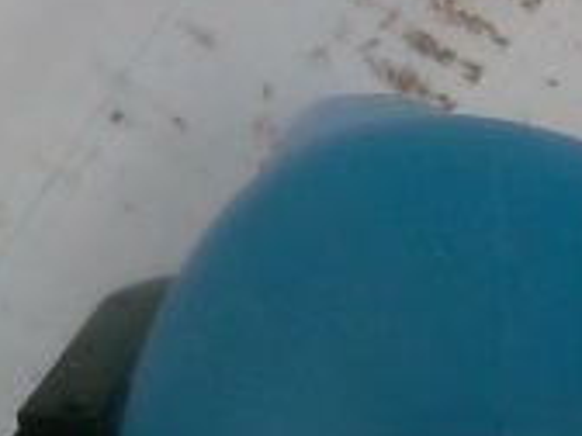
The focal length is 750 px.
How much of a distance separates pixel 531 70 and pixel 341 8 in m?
0.056

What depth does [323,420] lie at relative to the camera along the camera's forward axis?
63 mm

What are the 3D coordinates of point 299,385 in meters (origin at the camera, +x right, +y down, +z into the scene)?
(0.001, 0.015, 0.065)

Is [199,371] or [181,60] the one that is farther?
[181,60]

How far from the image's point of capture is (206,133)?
0.217 meters

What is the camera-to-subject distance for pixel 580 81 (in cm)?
21.4

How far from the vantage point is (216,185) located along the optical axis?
21.9cm

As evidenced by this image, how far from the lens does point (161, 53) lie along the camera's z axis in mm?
214

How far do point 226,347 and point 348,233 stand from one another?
0.015m

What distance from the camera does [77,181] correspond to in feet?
0.716

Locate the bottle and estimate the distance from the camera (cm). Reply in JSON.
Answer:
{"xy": [438, 371], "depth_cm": 6.3}

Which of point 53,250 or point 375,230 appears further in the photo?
point 53,250

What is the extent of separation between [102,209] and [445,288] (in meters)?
0.168

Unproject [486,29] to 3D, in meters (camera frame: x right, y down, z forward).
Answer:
(0.054, -0.052, 0.213)

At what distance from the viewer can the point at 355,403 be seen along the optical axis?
6.3cm

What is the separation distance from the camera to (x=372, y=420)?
6.2 cm

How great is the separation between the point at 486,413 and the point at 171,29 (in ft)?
0.567

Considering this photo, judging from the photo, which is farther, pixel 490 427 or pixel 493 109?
pixel 493 109
